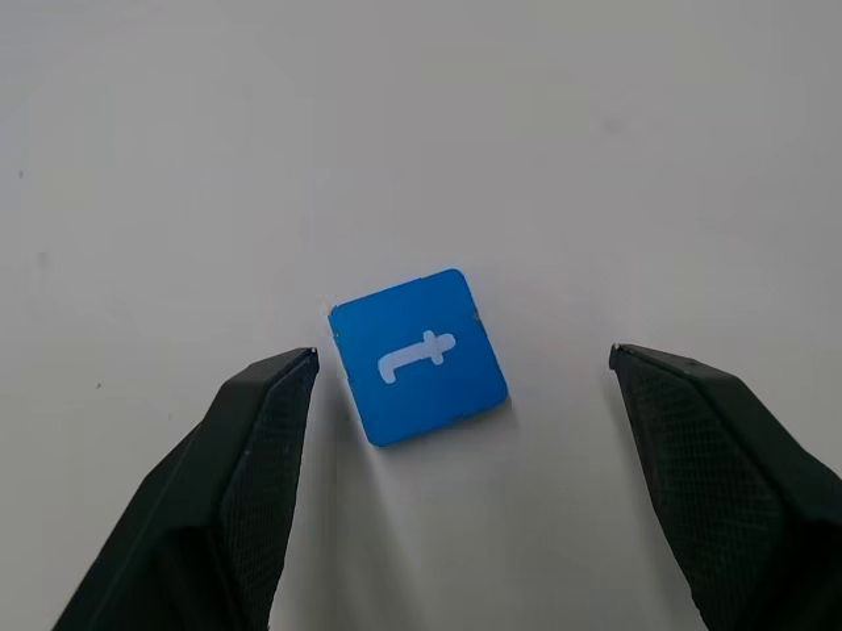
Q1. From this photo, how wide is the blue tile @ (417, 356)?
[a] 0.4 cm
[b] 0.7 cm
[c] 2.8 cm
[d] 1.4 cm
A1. [c]

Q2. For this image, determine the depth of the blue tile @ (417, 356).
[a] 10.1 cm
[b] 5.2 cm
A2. [a]

